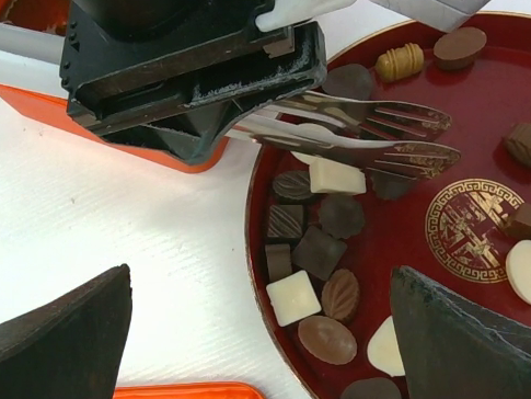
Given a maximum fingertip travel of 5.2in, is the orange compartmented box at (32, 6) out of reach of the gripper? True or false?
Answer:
true
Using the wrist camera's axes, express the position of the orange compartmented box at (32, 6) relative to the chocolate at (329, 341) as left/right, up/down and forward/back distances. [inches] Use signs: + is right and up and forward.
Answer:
[-8.4, 9.2, 3.0]
